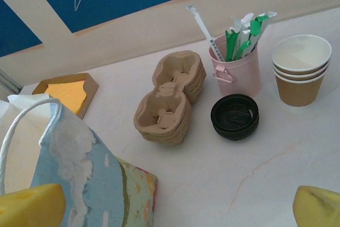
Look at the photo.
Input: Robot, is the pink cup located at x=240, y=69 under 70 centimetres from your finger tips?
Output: Yes
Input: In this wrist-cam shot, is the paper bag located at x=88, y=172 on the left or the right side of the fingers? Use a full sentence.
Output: The paper bag located at x=88, y=172 is positioned to the gripper's left.
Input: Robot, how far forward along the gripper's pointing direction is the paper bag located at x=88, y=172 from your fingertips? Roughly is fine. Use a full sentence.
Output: Looking down the gripper's axis, the fingertips are behind the paper bag located at x=88, y=172 by 5 inches.
